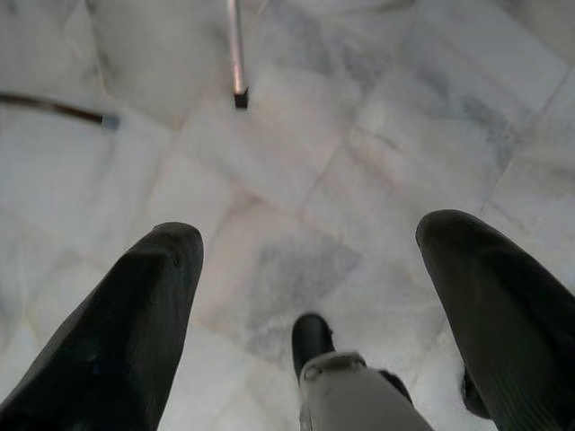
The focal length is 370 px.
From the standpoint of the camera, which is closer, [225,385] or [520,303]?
[520,303]

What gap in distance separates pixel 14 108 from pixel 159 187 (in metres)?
0.347

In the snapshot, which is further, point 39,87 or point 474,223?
point 39,87

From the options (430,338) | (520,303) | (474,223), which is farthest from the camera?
(430,338)

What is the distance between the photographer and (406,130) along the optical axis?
2.188 feet

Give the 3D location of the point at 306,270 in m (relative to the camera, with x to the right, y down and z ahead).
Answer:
(0.028, 0.097, 0.649)

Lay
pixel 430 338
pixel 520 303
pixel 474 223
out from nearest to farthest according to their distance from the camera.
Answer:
pixel 520 303, pixel 474 223, pixel 430 338

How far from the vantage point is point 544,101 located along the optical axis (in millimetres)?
666

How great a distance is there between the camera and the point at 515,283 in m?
0.066

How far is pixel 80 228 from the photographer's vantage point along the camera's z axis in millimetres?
679

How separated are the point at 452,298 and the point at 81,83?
81.5cm

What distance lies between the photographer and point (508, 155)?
2.160 ft

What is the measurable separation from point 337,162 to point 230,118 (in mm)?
216

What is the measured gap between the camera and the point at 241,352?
64.4 centimetres

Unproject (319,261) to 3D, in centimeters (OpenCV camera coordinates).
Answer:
(5.1, 8.1, 64.9)

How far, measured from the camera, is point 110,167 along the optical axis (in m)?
0.685

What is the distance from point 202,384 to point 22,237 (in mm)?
440

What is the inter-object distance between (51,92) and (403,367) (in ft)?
2.765

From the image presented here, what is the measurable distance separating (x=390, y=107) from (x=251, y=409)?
0.598m

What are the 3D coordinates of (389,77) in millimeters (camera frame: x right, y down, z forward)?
(184, -259, 677)

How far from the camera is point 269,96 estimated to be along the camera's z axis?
68.1cm

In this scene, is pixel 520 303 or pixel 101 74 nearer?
pixel 520 303

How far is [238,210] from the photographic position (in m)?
0.665
